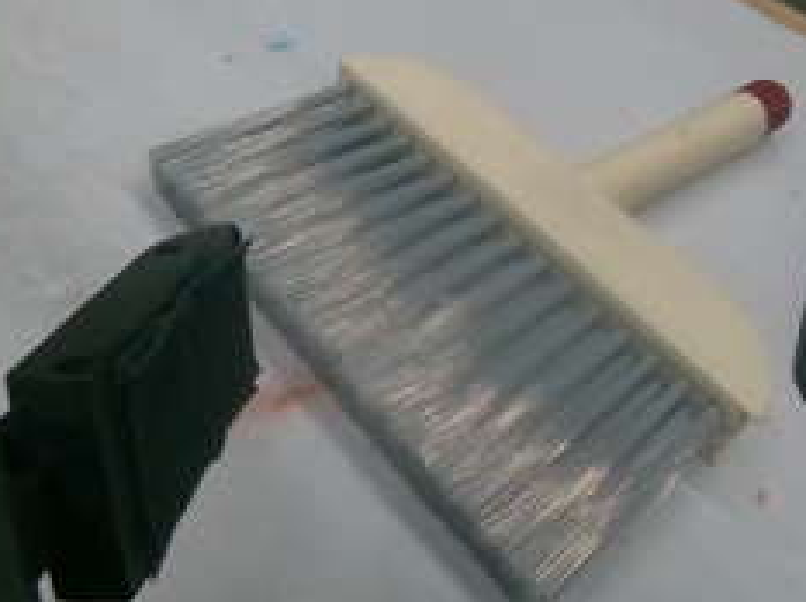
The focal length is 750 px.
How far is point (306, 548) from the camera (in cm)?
15.0
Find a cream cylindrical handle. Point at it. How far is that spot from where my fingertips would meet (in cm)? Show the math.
Where the fingertips would meet: at (525, 289), depth ~ 11.2 cm
Cream cylindrical handle: at (652, 164), depth ~ 25.0 cm
Ahead = object depth - fingertip depth = 25.0 - 11.2 = 13.8 cm
Right of the fingertips ~ 5.3 cm
Down from the fingertips ~ -3.3 cm
Straight-line distance = sqrt(ahead**2 + right**2 + down**2) = sqrt(13.8**2 + 5.3**2 + (-3.3)**2) = 15.1 cm
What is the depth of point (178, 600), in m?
0.138
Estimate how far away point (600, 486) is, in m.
0.162
